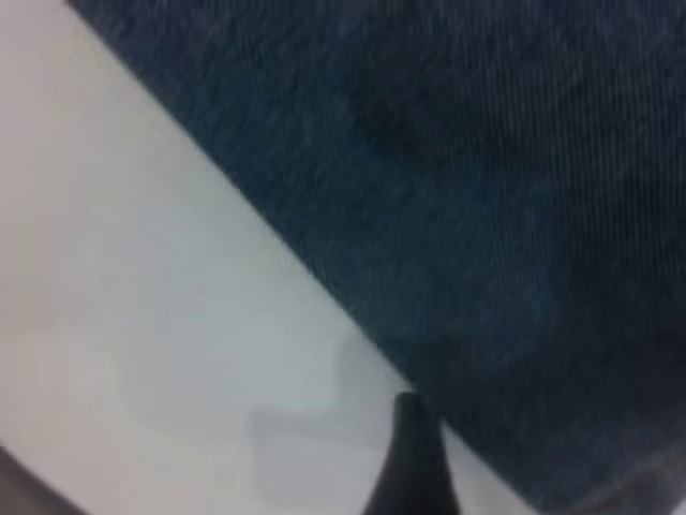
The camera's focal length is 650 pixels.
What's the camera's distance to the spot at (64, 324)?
15.6cm
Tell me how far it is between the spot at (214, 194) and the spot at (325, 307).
3.6cm
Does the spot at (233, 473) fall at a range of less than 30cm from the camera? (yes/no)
yes
